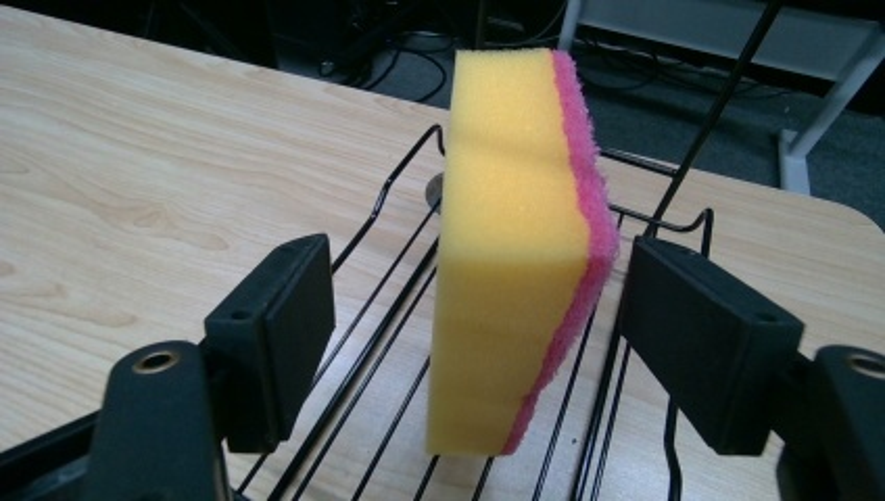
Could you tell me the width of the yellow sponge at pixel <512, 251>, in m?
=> 0.029 meters
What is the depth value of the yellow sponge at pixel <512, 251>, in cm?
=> 7.6 centimeters
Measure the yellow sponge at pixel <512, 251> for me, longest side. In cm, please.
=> 11.6 centimeters
